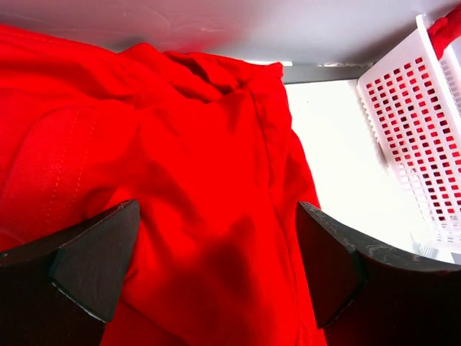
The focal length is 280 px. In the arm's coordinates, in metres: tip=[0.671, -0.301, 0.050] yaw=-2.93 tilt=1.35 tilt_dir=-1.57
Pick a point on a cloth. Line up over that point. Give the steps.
Cloth: pixel (183, 133)
Going straight down, the gripper lands at: (191, 214)
Gap right in the picture ≈ -0.008 m
Gap up in the picture ≈ 0.051 m
Picture right, in the arm's axes = (cos(yaw), sin(yaw)) = (cos(-2.93), sin(-2.93)) = (-0.978, -0.210)
Picture up, in the arm's axes = (-sin(yaw), cos(yaw)) = (0.210, -0.978)
Move = gap right * picture right + gap up * picture up = -0.008 * (-0.978, -0.210) + 0.051 * (0.210, -0.978) = (0.019, -0.048) m
New position = tip + move = (0.671, -0.301) + (0.019, -0.048) = (0.690, -0.349) m
Distance to move = sqrt(0.019^2 + (-0.048)^2) = 0.052 m
Lined up before moving (within 0.02 m)? 0.052 >= 0.02, so no
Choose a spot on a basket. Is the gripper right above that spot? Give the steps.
Basket: pixel (410, 91)
Going straight down, the gripper lands at: (191, 214)
Gap right in the picture ≈ 0.288 m
Gap up in the picture ≈ 0.199 m
Picture right, in the arm's axes = (cos(yaw), sin(yaw)) = (cos(-2.93), sin(-2.93)) = (-0.978, -0.210)
Picture up, in the arm's axes = (-sin(yaw), cos(yaw)) = (0.210, -0.978)
Move = gap right * picture right + gap up * picture up = 0.288 * (-0.978, -0.210) + 0.199 * (0.210, -0.978) = (-0.240, -0.255) m
New position = tip + move = (0.671, -0.301) + (-0.240, -0.255) = (0.431, -0.556) m
Distance to move = sqrt((-0.240)^2 + (-0.255)^2) = 0.350 m
Lined up (within 0.02 m)? 0.350 >= 0.02, so no
